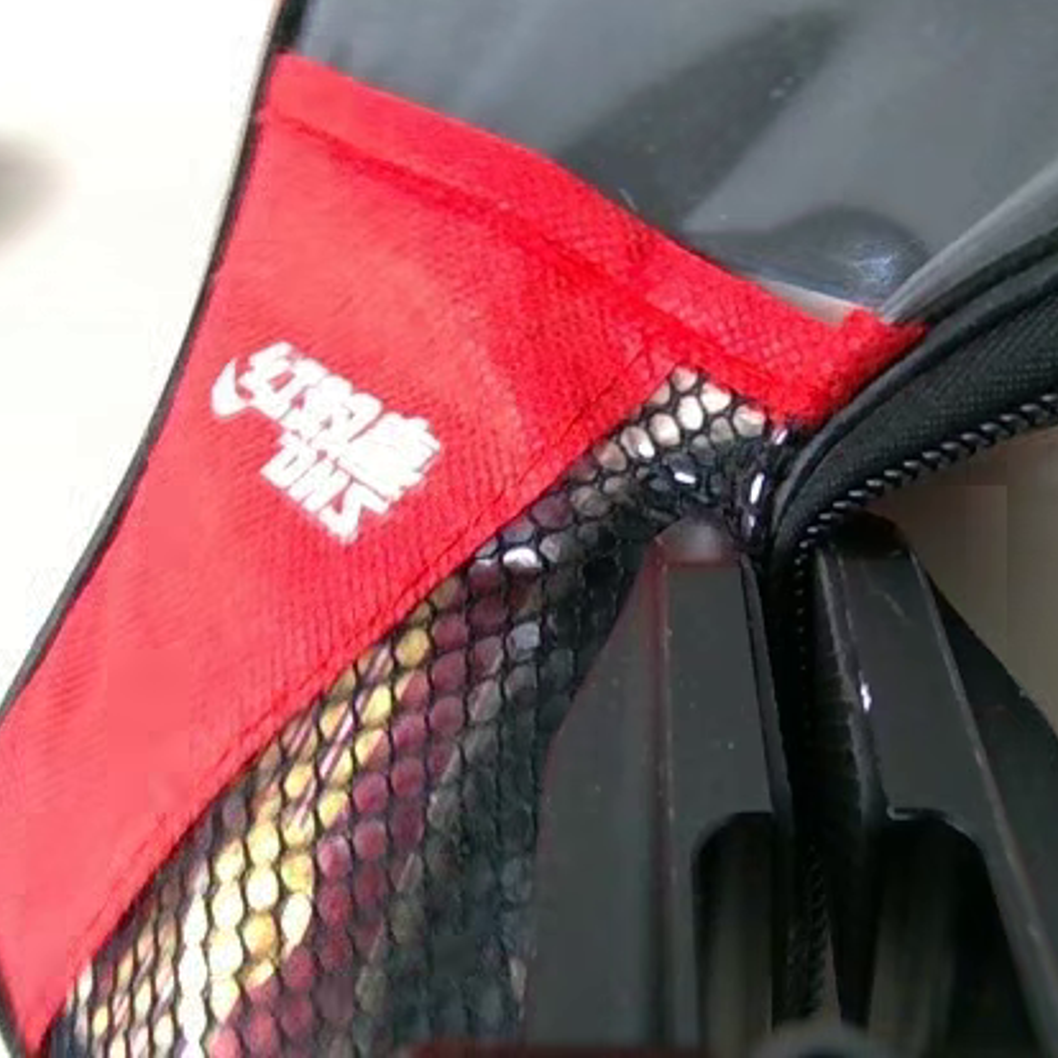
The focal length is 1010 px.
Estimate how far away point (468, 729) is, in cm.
9.6
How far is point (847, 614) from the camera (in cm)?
7.3
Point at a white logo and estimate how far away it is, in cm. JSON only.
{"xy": [348, 458], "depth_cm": 11.2}
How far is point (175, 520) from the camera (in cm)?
12.5
